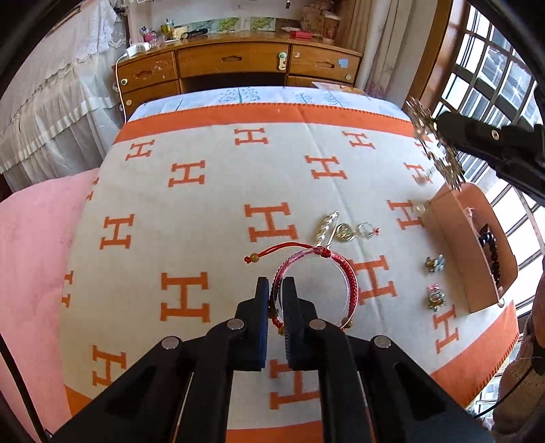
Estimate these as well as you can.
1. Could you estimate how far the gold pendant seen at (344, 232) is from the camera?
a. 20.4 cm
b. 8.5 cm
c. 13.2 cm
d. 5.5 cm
a
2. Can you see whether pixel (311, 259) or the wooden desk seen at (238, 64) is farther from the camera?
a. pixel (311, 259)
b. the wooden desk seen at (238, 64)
b
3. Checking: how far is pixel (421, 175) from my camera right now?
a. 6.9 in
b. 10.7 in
b
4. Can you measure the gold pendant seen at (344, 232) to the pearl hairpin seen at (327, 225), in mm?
19 mm
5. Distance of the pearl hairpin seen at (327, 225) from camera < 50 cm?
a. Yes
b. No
a
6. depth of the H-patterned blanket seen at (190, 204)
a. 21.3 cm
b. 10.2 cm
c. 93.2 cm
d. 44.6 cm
a
